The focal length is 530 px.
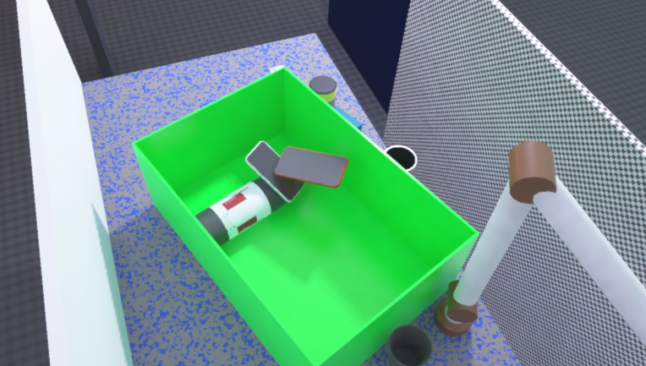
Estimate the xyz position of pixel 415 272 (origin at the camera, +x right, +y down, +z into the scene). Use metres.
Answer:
(0.207, 0.201, 1.178)

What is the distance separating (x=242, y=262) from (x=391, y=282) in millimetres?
336

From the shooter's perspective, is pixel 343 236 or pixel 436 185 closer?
pixel 343 236

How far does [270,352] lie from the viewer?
1.047 metres

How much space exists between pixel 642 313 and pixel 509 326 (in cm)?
111.7

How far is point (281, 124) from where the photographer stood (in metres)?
1.393

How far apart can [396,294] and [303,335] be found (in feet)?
0.732

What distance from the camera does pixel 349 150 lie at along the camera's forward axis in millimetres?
1205

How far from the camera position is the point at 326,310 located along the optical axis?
1.113 m

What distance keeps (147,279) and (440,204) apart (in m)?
0.644

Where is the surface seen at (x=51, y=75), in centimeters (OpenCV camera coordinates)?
(-55.2, -21.8, 106.2)

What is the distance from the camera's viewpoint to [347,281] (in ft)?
3.797

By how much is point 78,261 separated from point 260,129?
63.1 centimetres

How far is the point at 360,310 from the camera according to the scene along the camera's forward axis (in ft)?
3.662

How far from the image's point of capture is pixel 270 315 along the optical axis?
2.908ft

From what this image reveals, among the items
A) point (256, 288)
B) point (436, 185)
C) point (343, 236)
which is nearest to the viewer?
point (256, 288)

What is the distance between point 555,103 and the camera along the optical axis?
126.3cm

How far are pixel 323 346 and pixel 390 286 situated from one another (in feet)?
0.655

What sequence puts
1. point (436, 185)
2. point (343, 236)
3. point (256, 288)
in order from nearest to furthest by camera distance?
point (256, 288)
point (343, 236)
point (436, 185)

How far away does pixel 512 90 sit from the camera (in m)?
1.398

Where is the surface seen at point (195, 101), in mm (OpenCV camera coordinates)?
(-359, -229, 1481)
